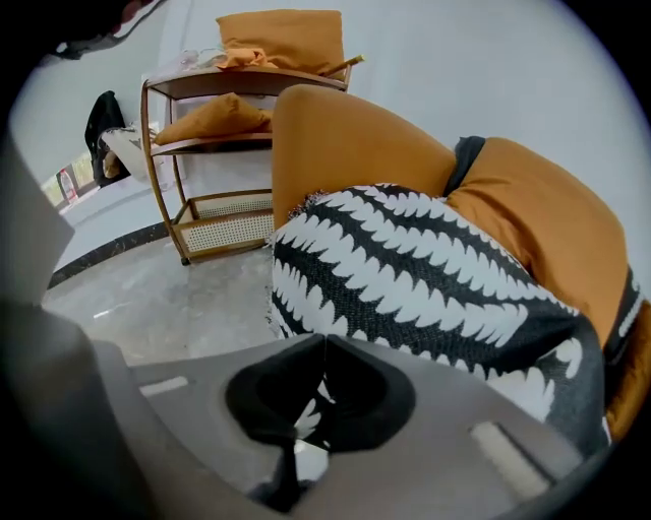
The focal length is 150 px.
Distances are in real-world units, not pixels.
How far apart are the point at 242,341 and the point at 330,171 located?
48.1 centimetres

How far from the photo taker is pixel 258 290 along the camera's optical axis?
0.508m

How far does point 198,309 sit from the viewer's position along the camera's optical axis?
0.408 metres

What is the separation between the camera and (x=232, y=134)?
0.336 m

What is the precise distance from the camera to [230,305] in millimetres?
447

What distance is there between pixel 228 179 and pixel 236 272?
1.580 ft

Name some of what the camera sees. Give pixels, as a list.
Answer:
- black-and-white leaf-patterned fabric blanket [427, 274]

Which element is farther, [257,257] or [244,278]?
[257,257]

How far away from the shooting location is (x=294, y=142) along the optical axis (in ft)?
0.589

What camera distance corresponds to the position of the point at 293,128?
0.167 metres

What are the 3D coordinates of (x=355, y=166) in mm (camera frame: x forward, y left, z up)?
(234, -48, 154)

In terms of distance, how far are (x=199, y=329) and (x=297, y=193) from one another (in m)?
0.491

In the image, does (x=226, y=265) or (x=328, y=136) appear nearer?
(x=328, y=136)

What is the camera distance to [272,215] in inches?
23.86

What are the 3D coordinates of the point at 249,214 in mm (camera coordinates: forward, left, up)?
(547, 299, 165)

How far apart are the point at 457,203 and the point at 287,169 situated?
1.173ft

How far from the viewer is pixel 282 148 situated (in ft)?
0.610

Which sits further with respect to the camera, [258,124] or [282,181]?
[258,124]
